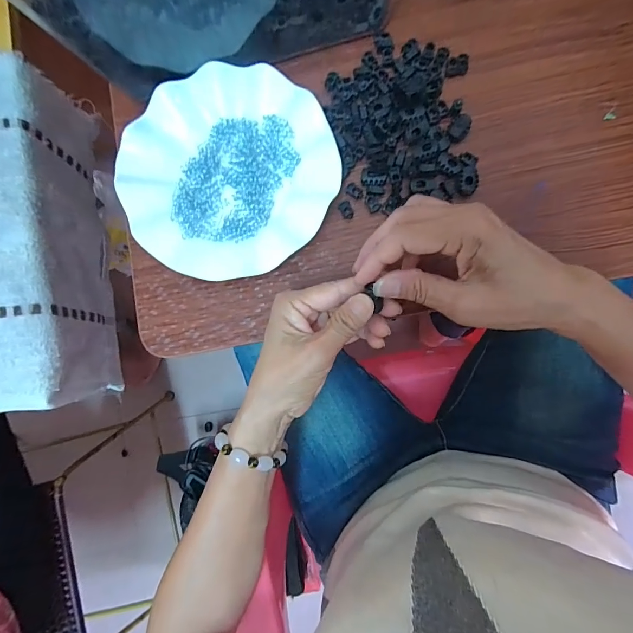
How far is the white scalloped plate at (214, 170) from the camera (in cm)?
31.6
